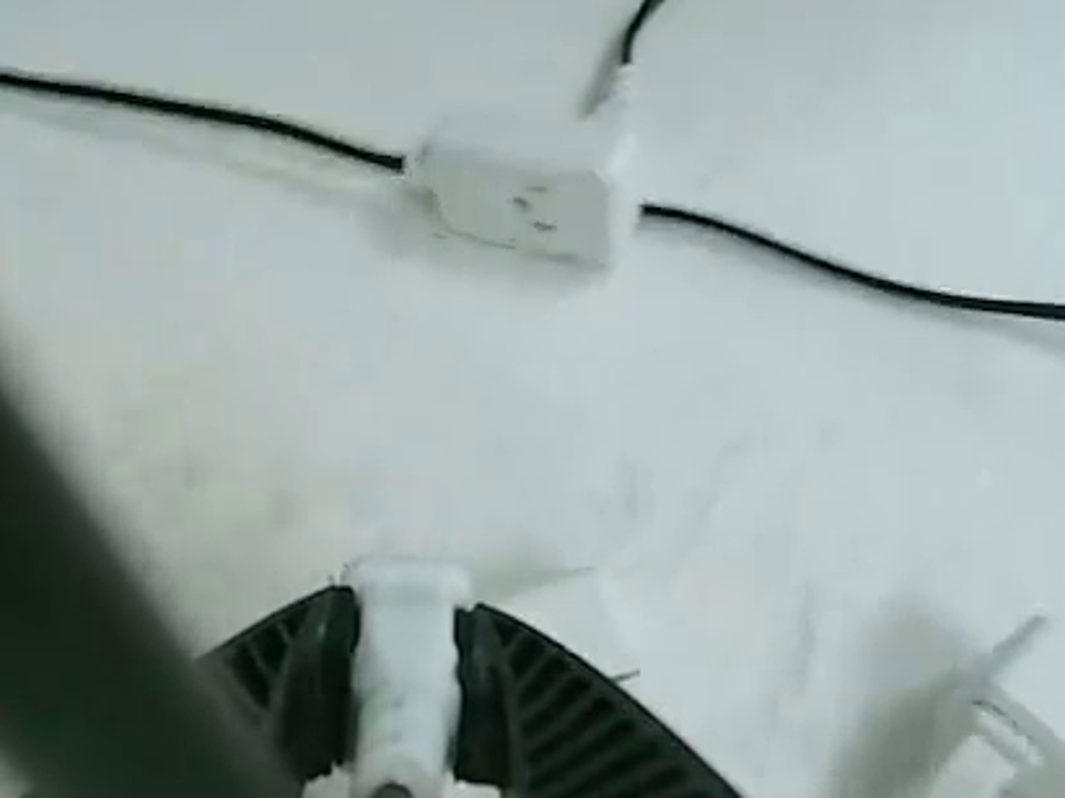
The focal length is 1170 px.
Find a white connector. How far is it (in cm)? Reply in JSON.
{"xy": [408, 690], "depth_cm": 11.5}
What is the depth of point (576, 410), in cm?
26.5
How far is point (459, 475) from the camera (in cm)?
25.9
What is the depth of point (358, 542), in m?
0.253
